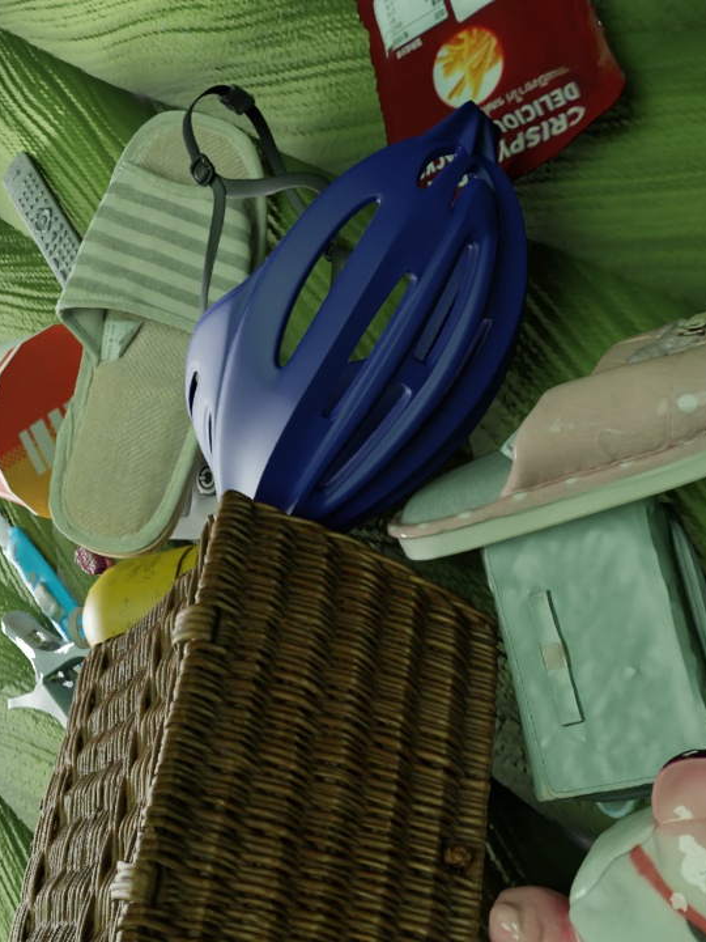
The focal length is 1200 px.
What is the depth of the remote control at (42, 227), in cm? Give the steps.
Edges: (10, 162), (73, 267)
Real span across the line of sight ≈ 8.8 cm
Apparent span = √((73 - 10)² + (267 - 162)²) = 122 px
Distance from the camera = focal length × real span / apparent span = 1200 × 8.8 / 122 = 86.6 cm
